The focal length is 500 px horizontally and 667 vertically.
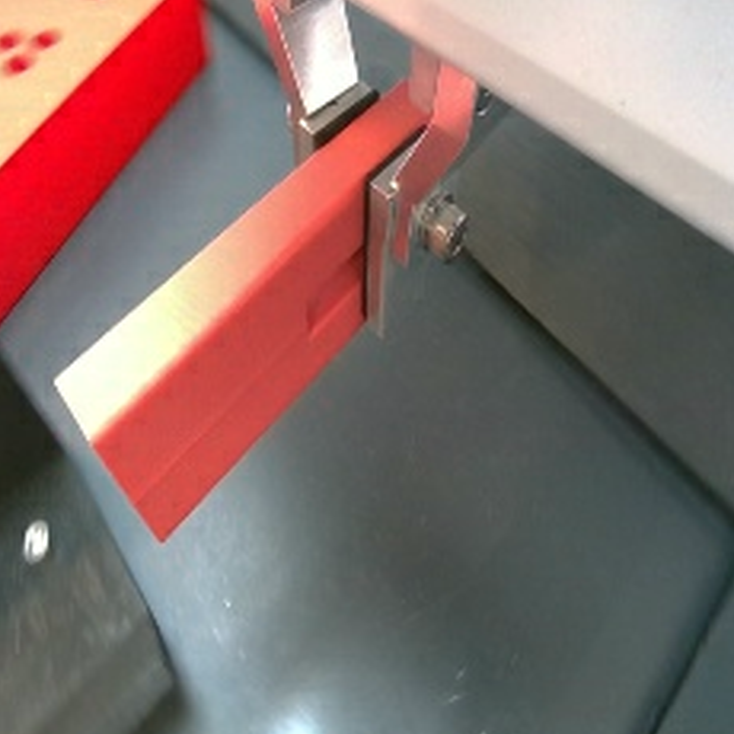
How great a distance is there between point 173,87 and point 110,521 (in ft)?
0.735

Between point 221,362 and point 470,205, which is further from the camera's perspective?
point 470,205

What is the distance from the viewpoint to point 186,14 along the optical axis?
31.7 centimetres

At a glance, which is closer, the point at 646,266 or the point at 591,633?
the point at 591,633

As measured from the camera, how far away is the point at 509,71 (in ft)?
0.240

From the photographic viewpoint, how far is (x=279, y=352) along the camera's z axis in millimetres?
119

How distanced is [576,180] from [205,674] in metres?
0.234

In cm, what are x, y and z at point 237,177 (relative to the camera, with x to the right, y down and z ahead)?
(-8.0, -8.8, 30.3)

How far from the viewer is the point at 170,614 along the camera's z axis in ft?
0.630

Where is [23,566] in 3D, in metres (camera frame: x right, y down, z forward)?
(-0.136, 0.059, 0.188)

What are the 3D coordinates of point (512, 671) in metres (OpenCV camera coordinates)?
(0.056, 0.088, 0.193)

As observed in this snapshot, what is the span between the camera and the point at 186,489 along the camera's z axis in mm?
115

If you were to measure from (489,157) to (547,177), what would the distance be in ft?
0.103

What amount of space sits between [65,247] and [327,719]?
232mm

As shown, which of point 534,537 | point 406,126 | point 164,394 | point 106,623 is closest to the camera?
point 164,394

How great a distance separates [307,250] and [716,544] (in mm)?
213

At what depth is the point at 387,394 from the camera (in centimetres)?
24.3

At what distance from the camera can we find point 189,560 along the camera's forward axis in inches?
7.95

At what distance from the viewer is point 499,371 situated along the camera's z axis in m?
0.254

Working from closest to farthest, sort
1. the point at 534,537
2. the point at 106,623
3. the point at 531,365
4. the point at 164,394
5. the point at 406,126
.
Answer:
the point at 164,394, the point at 406,126, the point at 106,623, the point at 534,537, the point at 531,365

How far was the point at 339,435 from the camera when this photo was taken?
232 mm

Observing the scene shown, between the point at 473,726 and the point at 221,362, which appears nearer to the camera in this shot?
the point at 221,362

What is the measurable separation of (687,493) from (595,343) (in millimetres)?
64
